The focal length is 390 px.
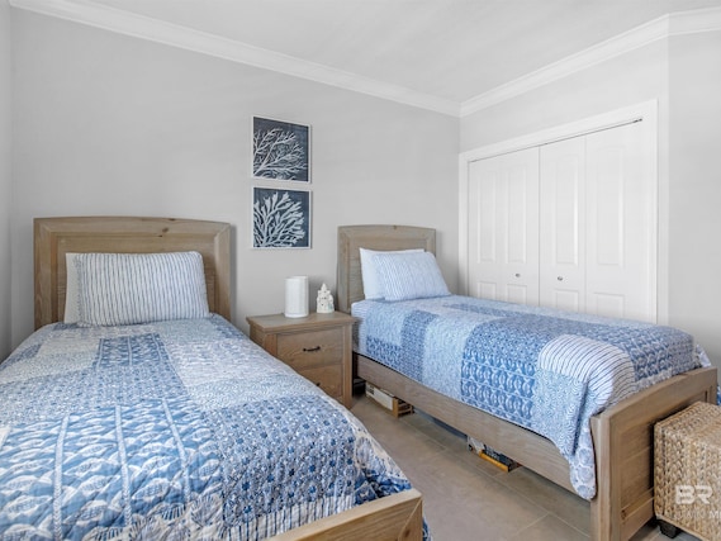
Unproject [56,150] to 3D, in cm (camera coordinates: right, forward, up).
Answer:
(-168, 212, 66)

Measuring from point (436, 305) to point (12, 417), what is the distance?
215 cm

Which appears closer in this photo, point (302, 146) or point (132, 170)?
point (132, 170)

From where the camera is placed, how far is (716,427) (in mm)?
1523

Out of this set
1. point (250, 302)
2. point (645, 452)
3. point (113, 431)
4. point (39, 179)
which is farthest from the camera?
point (250, 302)

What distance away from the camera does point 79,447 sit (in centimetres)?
74

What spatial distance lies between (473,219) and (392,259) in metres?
1.19

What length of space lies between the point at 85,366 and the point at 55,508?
0.74 meters

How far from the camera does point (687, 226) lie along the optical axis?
2.41 metres

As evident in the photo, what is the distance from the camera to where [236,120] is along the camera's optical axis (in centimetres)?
263

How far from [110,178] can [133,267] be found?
2.12 feet

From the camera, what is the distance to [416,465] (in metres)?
2.04

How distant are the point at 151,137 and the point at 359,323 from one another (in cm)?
179

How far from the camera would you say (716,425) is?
1542 mm

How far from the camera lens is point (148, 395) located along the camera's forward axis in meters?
1.00

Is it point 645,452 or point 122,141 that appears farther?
point 122,141

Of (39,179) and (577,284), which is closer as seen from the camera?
(39,179)

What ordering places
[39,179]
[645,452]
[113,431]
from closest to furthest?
[113,431]
[645,452]
[39,179]

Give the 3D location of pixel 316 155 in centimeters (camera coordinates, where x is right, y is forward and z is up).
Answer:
(-34, 296, 88)

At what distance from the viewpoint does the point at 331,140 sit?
303 cm

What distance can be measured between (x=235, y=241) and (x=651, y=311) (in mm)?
2763

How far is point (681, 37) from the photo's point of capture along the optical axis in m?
2.38

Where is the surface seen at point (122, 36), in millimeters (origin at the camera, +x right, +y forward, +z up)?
(-1408, 2275, 1385)
